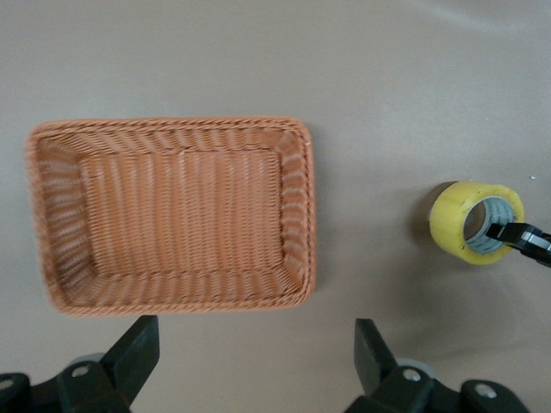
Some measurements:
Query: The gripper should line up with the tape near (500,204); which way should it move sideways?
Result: right
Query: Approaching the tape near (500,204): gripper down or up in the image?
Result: up
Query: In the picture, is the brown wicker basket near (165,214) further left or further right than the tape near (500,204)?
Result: left
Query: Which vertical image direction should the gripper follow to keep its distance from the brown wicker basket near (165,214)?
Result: down
